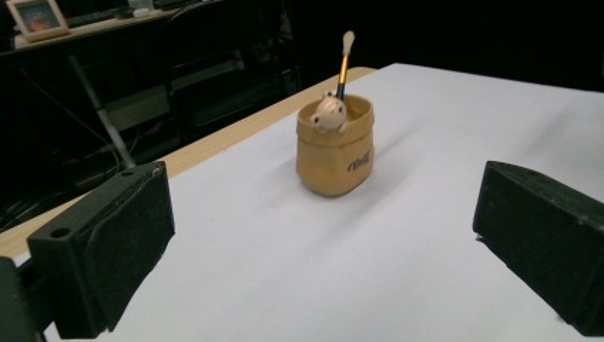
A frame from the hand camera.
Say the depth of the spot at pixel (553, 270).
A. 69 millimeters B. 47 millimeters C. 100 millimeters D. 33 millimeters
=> A
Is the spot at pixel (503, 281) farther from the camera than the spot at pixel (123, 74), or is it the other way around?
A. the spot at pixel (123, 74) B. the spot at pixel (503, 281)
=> A
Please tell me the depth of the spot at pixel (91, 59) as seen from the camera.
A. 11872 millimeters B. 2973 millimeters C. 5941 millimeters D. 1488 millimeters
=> D
